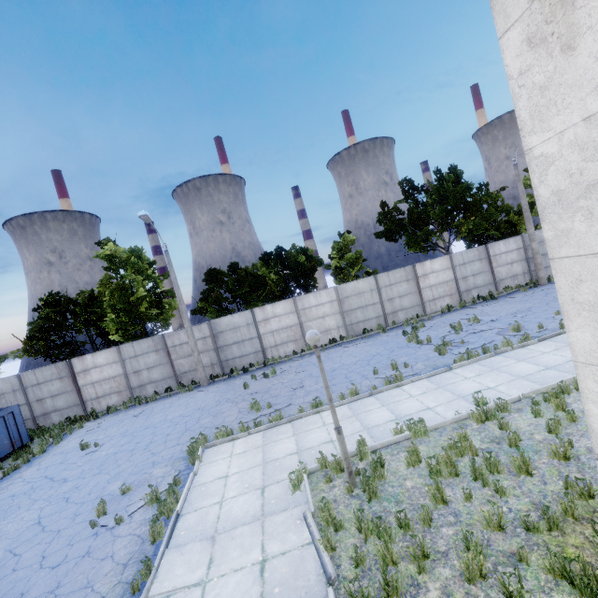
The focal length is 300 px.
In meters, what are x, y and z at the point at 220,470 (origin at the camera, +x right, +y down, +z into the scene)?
(-2.23, 4.84, 8.45)

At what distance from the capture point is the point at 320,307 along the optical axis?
20344mm

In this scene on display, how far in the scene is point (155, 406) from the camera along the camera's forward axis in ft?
54.8

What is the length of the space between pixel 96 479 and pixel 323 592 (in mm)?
9110

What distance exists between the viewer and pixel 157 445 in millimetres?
11383

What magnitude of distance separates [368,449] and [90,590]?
6148 millimetres

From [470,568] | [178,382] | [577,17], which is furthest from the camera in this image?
[178,382]

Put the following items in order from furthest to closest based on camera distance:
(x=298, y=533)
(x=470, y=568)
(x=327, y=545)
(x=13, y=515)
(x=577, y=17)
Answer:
1. (x=13, y=515)
2. (x=298, y=533)
3. (x=327, y=545)
4. (x=470, y=568)
5. (x=577, y=17)

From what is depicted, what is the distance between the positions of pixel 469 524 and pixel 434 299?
18171 mm

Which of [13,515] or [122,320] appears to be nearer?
[13,515]

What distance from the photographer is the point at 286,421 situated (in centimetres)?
1026

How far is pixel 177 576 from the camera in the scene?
5312 millimetres

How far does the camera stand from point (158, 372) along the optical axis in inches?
755

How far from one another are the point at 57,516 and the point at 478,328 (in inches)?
694

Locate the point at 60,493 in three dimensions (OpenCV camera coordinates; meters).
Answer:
(-7.68, 6.27, 9.62)

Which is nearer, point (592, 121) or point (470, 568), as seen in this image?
point (592, 121)

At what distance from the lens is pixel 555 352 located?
10.1m

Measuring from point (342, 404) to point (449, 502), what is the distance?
5.25 metres

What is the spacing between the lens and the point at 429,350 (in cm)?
1368

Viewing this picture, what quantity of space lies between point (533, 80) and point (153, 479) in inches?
466

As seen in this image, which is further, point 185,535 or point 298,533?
point 185,535

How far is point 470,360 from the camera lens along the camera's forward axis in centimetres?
1102

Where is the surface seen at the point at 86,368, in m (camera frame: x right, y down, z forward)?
(-13.27, 4.35, 18.67)
